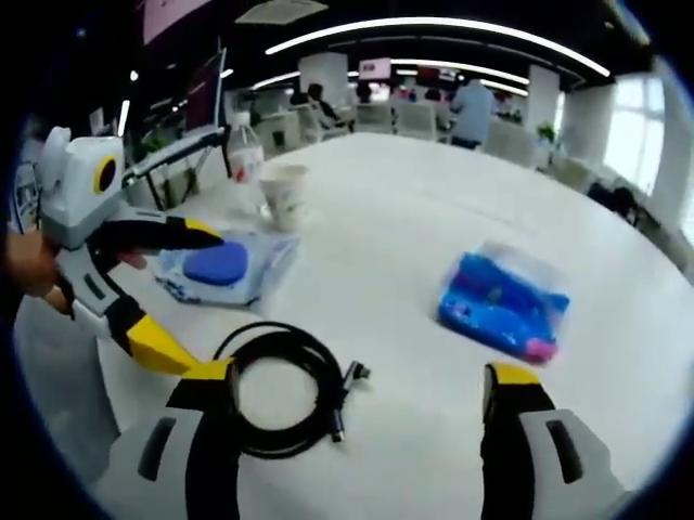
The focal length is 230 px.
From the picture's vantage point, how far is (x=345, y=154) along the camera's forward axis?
2.126 feet

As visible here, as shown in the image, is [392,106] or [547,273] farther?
[392,106]

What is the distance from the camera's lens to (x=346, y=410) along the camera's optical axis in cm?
14.4

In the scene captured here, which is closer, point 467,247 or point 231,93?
point 467,247

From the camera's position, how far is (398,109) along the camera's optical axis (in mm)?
2114

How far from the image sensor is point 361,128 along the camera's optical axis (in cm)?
249.0

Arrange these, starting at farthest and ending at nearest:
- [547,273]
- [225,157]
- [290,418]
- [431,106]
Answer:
[431,106]
[225,157]
[547,273]
[290,418]

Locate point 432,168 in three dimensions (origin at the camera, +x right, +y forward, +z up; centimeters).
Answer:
(19.8, 54.7, 25.2)

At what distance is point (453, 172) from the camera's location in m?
0.527

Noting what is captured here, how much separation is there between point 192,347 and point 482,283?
0.955 ft

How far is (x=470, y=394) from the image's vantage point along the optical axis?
0.476ft

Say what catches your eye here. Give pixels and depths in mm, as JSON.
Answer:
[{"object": "blue tissue pack", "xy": [503, 306], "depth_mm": 190}]

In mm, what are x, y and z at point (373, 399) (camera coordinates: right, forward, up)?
(13, 151, -102)

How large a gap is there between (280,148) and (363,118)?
2.220m

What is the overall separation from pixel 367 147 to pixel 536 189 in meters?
0.572

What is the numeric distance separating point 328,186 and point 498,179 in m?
0.467

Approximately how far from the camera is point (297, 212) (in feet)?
1.013

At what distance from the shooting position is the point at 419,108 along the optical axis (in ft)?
6.404
